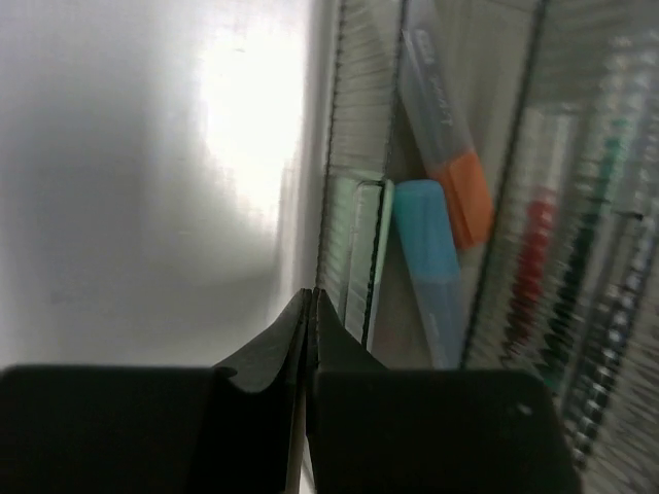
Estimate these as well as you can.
nearest to cam (the surface at (254, 100)|the surface at (321, 255)): The surface at (254, 100).
nearest to cam (the surface at (316, 362)|the surface at (31, 346)): The surface at (316, 362).
the surface at (147, 226) depth: 6.2 inches.
viewer distance to the surface at (187, 336): 6.9 inches.
